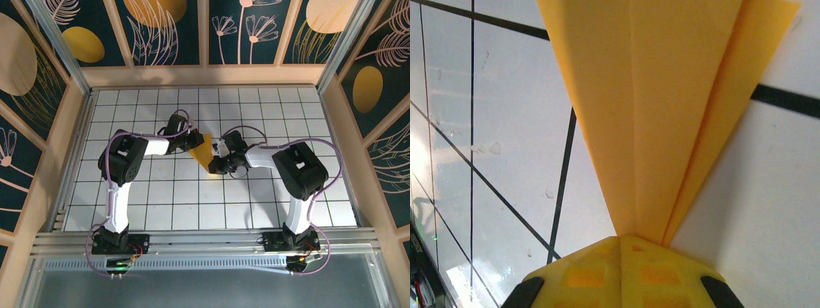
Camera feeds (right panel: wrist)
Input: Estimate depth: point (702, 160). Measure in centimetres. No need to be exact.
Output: About 7 cm from the camera.
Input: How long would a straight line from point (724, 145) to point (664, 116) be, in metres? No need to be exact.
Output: roughly 0.02 m
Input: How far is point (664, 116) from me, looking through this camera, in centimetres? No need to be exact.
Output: About 7 cm.
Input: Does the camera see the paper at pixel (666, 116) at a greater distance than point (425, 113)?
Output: no
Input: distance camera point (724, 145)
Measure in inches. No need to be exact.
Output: Approximately 3 in.
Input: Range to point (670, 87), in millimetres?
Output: Its depth is about 70 mm.
